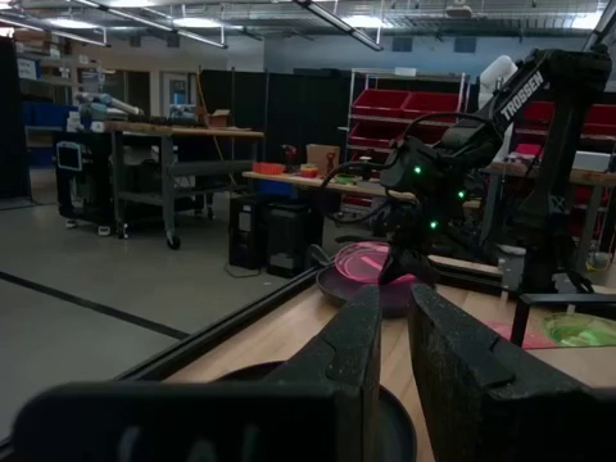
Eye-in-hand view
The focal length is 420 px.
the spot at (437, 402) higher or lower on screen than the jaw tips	lower
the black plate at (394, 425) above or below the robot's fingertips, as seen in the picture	below
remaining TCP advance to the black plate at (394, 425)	18.9 cm
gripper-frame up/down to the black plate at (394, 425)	22.6 cm down
